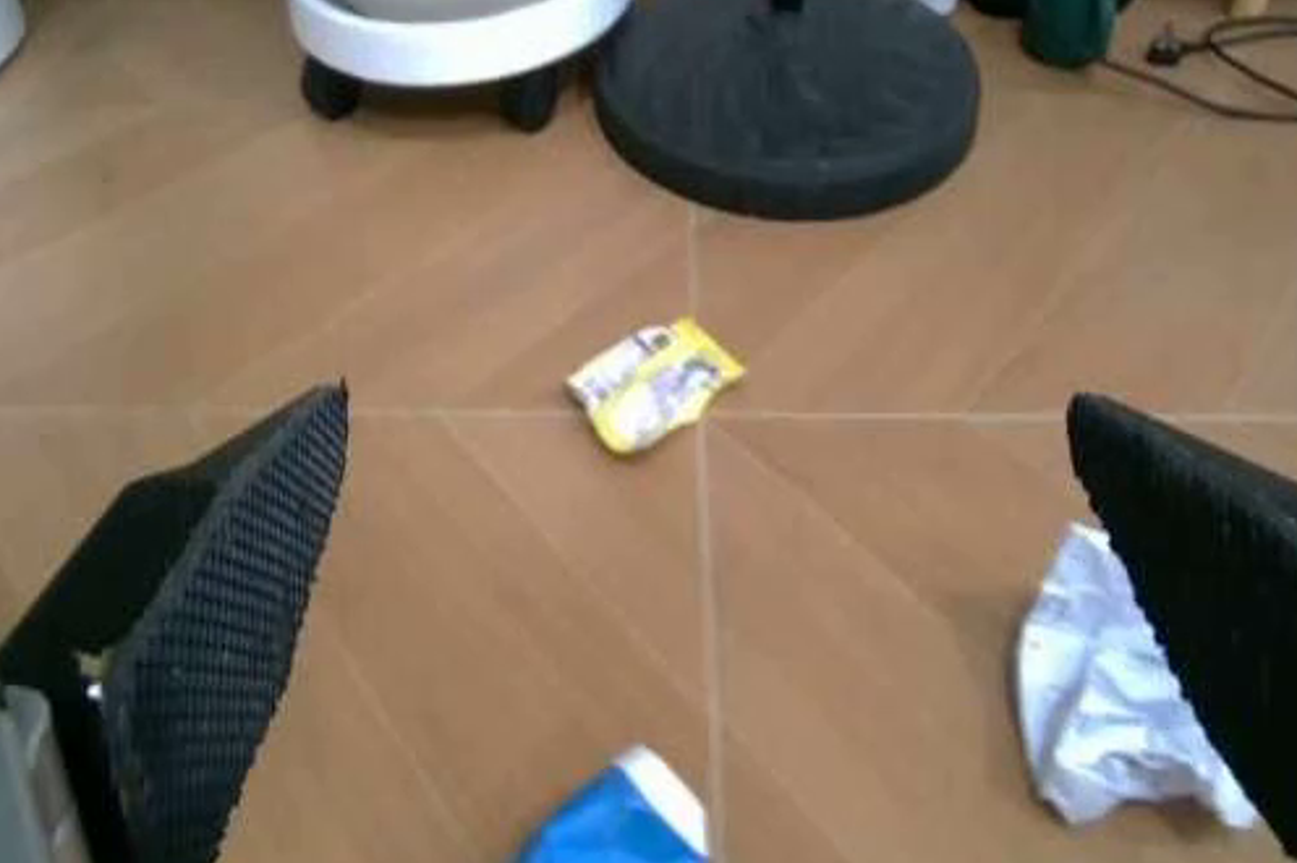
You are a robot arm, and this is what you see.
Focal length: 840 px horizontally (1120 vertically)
how long is the printed crushed wrapper
1: 2.5 cm
2: 5.4 cm
3: 11.7 cm
4: 1.2 cm
Answer: 3
Tell me the distance from the viewpoint to the printed crushed wrapper.
1: 293.2 cm
2: 139.7 cm
3: 31.7 cm
4: 66.5 cm
Answer: 4
Do you know how wide the printed crushed wrapper is?
1: 5.6 cm
2: 8.2 cm
Answer: 2
